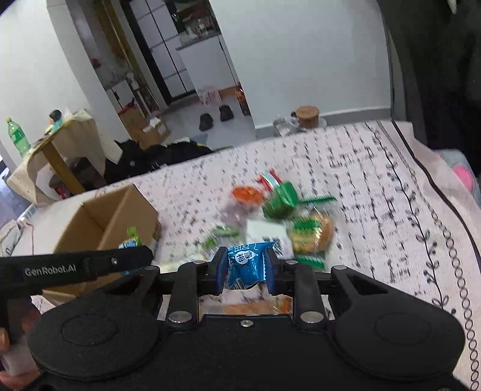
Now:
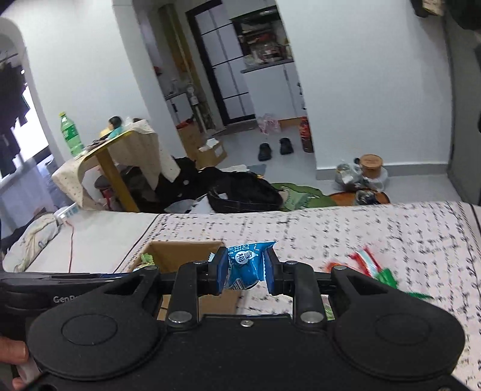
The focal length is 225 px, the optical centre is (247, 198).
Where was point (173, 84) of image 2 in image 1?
[112, 73]
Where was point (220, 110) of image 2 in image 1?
[161, 91]
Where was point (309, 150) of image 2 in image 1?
[247, 112]
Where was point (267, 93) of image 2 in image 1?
[204, 66]
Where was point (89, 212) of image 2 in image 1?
[44, 208]
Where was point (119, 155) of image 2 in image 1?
[63, 147]
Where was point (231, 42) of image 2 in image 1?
[166, 23]
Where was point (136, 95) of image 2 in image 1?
[75, 89]
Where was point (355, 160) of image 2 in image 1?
[292, 114]
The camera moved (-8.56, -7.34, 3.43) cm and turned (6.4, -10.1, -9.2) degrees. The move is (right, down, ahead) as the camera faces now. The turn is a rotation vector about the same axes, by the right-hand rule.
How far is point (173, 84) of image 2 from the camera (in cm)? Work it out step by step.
Same point in image 1: (112, 73)
Lens distortion: too large to triangulate
Depth by eye ≈ 275.0 cm
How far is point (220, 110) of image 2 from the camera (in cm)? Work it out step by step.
Same point in image 1: (161, 91)
Lens distortion: too large to triangulate
Depth by eye ≈ 317.6 cm
